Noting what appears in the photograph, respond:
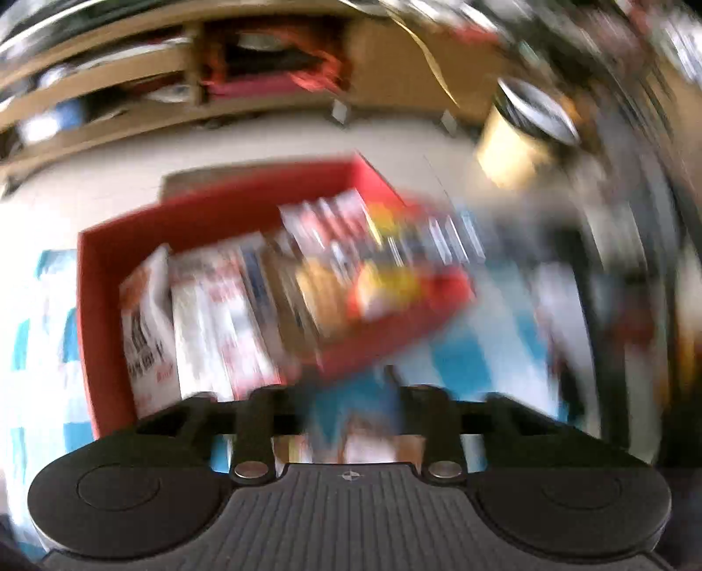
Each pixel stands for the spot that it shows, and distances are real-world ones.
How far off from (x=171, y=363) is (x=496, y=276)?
327 mm

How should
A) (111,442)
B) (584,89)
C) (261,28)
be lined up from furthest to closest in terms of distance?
1. (584,89)
2. (261,28)
3. (111,442)

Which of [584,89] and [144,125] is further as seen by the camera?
[584,89]

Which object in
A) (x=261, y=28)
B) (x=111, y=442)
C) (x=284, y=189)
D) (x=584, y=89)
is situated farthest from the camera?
(x=584, y=89)

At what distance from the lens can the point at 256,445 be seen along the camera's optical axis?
0.221 feet

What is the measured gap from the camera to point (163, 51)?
45.3 centimetres

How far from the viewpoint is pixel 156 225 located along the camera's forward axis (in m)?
0.243

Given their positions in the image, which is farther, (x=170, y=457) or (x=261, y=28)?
(x=261, y=28)

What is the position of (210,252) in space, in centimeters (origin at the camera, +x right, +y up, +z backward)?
(-12.6, 4.0, -27.4)

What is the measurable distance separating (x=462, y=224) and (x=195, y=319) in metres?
0.174

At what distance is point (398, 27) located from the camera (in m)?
0.558

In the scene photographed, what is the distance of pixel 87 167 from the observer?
2.143ft

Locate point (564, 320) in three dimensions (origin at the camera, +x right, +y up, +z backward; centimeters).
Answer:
(10.8, -1.2, -14.1)

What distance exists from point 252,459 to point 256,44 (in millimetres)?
888

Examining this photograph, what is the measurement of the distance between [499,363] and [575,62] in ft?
4.671

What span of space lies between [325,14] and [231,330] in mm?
887

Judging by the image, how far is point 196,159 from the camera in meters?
0.722

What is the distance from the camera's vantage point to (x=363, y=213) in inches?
12.67

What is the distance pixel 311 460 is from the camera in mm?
210

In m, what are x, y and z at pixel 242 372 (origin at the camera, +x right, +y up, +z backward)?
(-0.061, -0.042, -0.174)

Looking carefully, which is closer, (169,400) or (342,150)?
(169,400)

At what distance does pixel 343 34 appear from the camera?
27.62 inches

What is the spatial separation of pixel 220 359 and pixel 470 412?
0.144m
